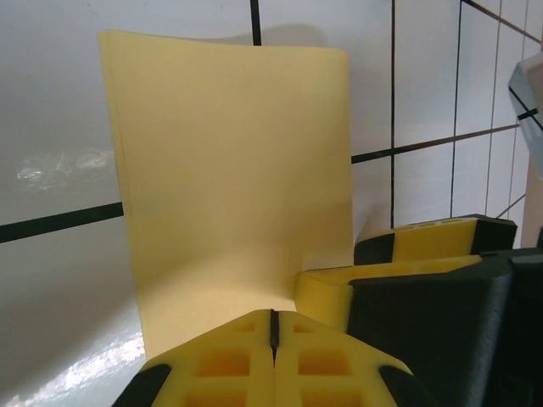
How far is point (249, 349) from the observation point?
70mm

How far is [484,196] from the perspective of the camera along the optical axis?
0.337 meters

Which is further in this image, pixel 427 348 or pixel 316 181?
pixel 316 181

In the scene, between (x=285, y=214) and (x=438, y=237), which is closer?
(x=285, y=214)

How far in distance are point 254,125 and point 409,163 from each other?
130 millimetres

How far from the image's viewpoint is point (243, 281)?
12.7cm

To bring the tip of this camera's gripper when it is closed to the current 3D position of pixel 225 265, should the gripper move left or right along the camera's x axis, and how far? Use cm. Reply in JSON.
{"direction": "left", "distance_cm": 1.7}

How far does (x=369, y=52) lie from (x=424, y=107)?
73 mm

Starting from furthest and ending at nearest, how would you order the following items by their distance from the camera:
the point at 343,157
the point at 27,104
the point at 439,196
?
the point at 439,196 > the point at 343,157 > the point at 27,104

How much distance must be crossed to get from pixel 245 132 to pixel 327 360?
0.261 ft

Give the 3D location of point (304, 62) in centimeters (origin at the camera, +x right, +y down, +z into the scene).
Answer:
(1.4, -5.8, 13.5)

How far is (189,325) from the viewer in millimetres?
114

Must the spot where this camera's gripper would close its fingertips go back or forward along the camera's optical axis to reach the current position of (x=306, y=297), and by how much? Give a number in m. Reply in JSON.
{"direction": "forward", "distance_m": 0.033}

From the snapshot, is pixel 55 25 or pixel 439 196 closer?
pixel 55 25

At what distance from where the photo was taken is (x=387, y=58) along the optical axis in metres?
0.180

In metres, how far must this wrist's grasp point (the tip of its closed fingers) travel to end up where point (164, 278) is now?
0.038

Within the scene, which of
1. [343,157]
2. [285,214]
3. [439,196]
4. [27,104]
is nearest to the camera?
[27,104]

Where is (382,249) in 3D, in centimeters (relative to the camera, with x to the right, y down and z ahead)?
(6.0, 2.4, 17.9)

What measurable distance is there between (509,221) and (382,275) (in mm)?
98

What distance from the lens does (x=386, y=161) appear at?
19.2 cm

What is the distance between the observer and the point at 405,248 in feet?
0.569

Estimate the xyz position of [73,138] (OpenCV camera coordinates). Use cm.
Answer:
(-4.9, -1.7, 8.4)

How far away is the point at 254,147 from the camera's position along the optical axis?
0.405ft

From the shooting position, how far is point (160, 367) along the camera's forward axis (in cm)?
6.2

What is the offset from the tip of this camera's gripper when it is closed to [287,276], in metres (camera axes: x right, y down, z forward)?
(0.006, -0.004, 0.050)

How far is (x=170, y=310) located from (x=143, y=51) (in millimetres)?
79

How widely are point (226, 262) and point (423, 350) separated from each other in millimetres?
68
